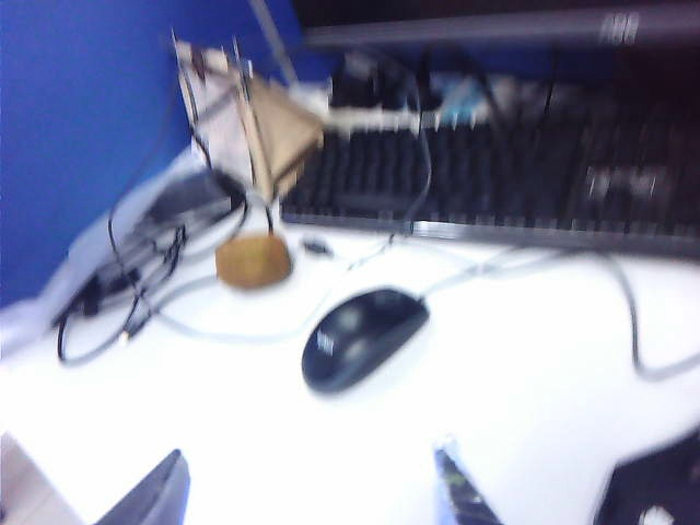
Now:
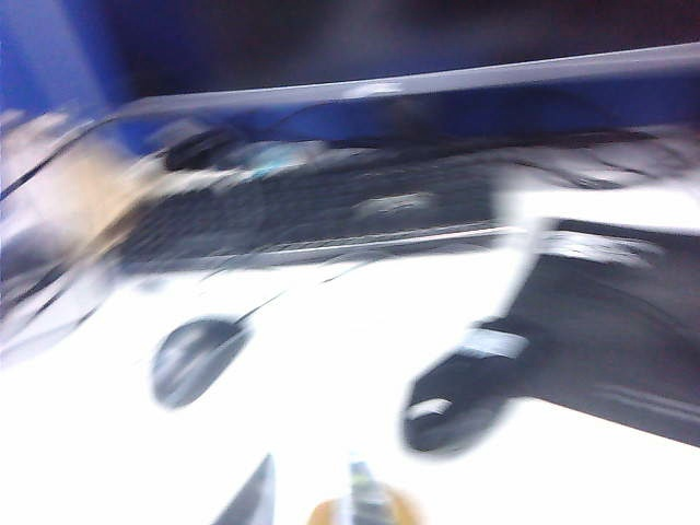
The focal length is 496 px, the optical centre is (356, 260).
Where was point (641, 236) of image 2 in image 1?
out of view
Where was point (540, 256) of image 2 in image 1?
out of view
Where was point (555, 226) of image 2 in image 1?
out of view
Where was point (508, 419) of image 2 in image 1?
out of view
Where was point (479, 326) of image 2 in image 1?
out of view
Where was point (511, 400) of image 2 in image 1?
out of view
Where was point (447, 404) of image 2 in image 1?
out of view
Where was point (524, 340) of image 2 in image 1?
out of view
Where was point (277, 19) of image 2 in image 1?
out of view
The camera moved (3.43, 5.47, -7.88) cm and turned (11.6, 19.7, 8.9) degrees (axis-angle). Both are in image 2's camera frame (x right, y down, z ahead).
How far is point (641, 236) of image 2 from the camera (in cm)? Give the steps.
Same point in image 1: out of view, so can't triangulate
Depth by eye ≈ 43.7 cm
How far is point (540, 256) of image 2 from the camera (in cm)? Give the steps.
Same point in image 1: out of view, so can't triangulate
Depth by eye ≈ 44.6 cm
